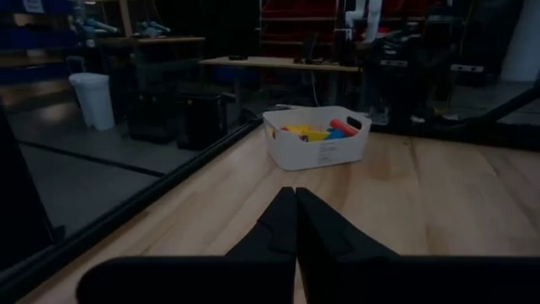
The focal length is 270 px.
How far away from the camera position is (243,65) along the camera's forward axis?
119.32 inches

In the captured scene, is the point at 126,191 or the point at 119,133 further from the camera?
the point at 119,133

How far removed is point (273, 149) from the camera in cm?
54.8

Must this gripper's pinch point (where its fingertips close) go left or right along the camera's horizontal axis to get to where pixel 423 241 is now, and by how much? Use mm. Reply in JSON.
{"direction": "right", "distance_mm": 182}

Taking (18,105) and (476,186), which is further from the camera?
(18,105)

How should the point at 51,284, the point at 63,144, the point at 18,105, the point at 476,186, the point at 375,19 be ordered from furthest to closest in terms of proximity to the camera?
1. the point at 18,105
2. the point at 63,144
3. the point at 375,19
4. the point at 476,186
5. the point at 51,284

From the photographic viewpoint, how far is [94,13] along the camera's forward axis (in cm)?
360.5

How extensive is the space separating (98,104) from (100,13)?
4.544 feet

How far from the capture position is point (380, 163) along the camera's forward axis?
21.76 inches

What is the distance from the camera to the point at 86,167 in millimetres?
2447

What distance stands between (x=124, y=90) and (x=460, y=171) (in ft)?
11.70

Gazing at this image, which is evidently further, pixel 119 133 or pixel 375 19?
pixel 119 133

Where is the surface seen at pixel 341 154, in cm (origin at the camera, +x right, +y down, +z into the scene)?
(13.6, -0.1, 53.4)

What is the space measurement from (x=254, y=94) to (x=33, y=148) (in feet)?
8.96

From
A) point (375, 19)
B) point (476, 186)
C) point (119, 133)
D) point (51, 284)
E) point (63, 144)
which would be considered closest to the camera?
point (51, 284)

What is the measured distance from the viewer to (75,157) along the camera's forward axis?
2.65 m

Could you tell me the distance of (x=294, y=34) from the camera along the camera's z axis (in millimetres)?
4030

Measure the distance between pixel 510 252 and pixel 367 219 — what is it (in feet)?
0.55

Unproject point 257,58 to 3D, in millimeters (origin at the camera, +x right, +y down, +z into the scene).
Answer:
(-174, -1181, 3358)

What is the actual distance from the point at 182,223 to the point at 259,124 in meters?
0.44

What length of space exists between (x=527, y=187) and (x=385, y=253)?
0.58 m

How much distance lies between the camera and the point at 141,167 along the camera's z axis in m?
2.43

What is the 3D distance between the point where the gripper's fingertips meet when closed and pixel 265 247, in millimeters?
49

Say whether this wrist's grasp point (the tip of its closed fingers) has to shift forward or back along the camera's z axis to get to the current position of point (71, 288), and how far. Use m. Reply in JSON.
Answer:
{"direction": "forward", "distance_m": 0.173}

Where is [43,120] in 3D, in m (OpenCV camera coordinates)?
(-3.163, -0.476, 3.740)

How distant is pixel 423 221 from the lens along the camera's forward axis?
38.2cm

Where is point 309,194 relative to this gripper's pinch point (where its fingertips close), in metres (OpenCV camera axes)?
(0.003, -0.005, -0.011)
